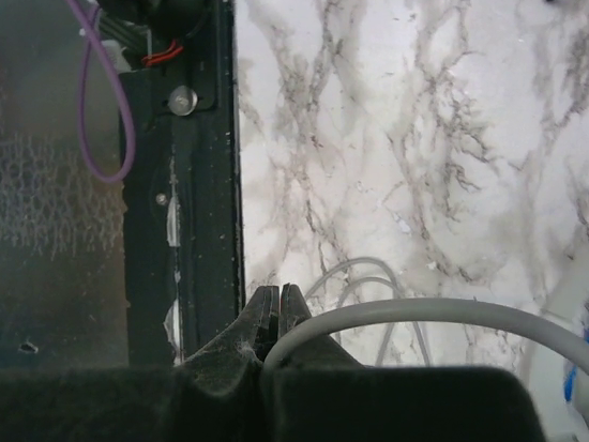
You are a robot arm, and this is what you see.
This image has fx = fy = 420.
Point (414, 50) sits 14.7 inches from the camera.
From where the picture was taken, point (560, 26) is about 13.5 inches away.
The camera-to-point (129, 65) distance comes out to 17.7 inches.
